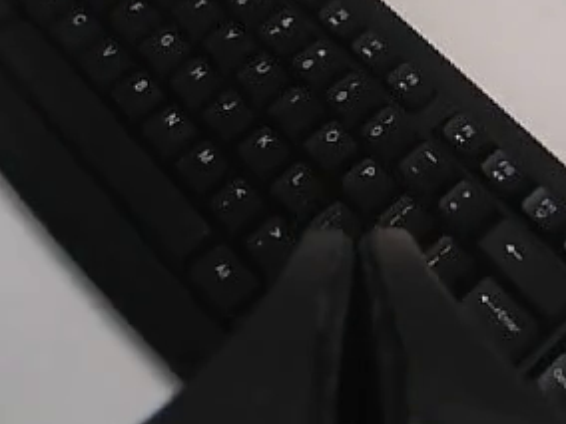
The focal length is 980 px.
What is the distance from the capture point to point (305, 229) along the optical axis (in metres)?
0.33

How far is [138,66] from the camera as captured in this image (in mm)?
361

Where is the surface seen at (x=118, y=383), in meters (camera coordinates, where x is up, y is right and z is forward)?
(-0.055, -0.053, 0.336)

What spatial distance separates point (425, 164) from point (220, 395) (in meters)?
0.27

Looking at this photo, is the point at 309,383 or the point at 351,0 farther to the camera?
the point at 351,0

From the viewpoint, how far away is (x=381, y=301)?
0.10 metres

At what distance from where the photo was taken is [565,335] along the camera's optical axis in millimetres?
319

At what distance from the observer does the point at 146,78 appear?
357mm

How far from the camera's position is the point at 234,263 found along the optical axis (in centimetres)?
32.8

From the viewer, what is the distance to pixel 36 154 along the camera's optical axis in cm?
35.2

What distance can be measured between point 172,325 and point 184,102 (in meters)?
0.08

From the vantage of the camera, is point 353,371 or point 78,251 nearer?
point 353,371

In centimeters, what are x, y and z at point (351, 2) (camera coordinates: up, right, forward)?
(8.0, 2.6, 37.0)

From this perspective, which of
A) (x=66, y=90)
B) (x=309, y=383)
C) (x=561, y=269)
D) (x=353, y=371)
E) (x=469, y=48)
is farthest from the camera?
(x=469, y=48)

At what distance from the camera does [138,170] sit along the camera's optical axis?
0.34 metres

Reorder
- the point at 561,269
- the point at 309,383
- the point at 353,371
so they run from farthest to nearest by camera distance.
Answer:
1. the point at 561,269
2. the point at 353,371
3. the point at 309,383

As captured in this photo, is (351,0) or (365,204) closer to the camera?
(365,204)

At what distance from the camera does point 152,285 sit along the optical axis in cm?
33.1

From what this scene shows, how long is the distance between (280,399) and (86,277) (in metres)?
0.28

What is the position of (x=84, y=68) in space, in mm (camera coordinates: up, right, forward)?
(53, -73, 361)

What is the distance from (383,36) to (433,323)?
281 millimetres

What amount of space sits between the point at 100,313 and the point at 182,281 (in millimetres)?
34

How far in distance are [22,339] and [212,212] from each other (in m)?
0.07
